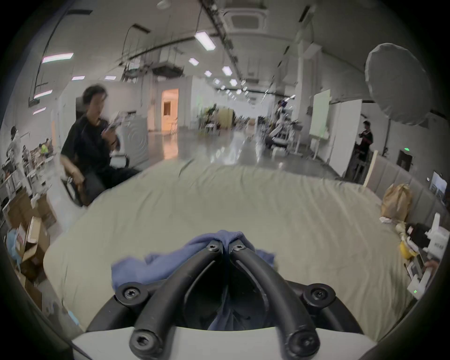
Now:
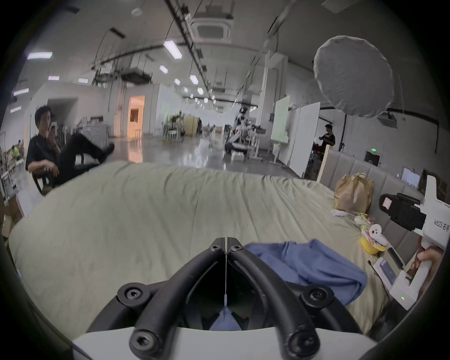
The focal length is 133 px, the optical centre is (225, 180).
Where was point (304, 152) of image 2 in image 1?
[346, 150]
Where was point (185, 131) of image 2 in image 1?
[220, 124]
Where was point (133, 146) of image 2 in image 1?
[167, 140]
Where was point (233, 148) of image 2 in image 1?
[274, 142]
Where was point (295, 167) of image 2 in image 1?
[336, 165]
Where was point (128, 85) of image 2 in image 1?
[159, 79]
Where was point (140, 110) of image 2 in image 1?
[173, 104]
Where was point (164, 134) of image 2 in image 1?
[200, 127]
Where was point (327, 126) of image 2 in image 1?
[365, 122]
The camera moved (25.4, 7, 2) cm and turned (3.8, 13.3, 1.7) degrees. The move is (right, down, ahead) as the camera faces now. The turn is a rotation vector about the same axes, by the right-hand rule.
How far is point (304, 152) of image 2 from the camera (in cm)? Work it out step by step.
Same point in image 1: (346, 150)
Lens distortion: too large to triangulate
Estimated depth ≈ 267.5 cm
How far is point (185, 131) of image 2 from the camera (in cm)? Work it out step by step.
Same point in image 1: (220, 124)
Lens distortion: small
With the camera's turn undone = (220, 124) rotated by (-3.8, -13.3, -1.7) degrees = (187, 133)
Disparity in x = 187 − 185 = 2 px, too small to triangulate
Estimated depth ≈ 651.7 cm
